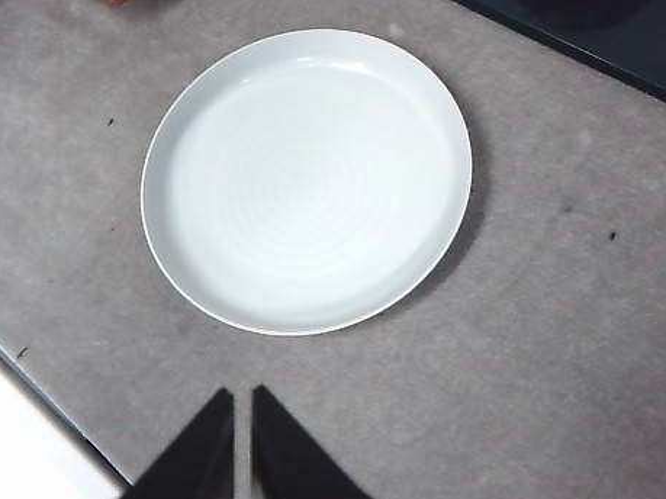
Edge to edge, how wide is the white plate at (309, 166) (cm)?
18.3
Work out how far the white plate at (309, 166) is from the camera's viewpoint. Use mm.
377
